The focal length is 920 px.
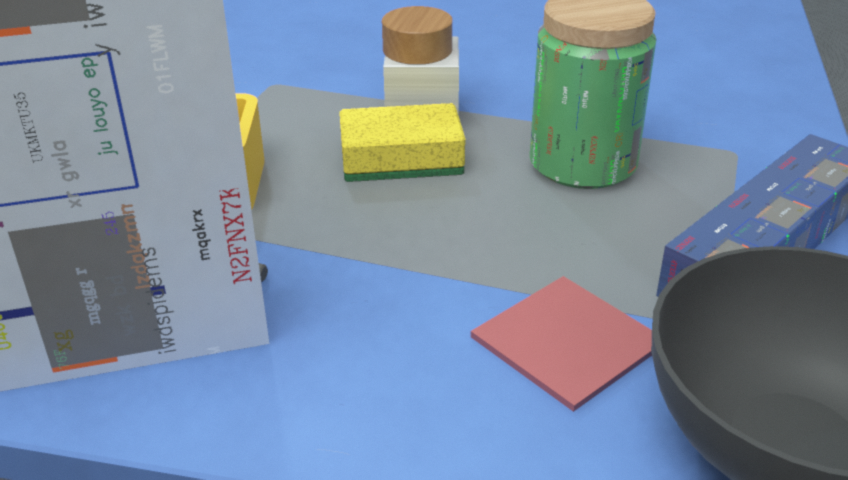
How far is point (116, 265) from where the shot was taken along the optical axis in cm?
45.9

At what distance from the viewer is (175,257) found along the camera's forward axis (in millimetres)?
466

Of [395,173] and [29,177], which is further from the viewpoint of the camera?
[395,173]

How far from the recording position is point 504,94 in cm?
76.6

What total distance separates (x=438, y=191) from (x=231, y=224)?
21.0 centimetres

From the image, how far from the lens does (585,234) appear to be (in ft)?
1.97

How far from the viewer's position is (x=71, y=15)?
0.39m

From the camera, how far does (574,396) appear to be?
1.549 ft

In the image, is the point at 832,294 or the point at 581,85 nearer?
the point at 832,294

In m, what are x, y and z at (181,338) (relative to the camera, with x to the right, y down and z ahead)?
(-0.130, 0.053, 0.495)

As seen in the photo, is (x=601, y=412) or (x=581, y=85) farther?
(x=581, y=85)

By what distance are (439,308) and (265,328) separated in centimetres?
10.2

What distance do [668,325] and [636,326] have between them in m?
0.06

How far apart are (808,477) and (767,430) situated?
9.3 centimetres

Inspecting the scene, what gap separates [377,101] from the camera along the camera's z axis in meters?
0.76

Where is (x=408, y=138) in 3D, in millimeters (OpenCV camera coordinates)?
(-11, -71, 642)

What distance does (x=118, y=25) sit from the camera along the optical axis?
1.292 ft
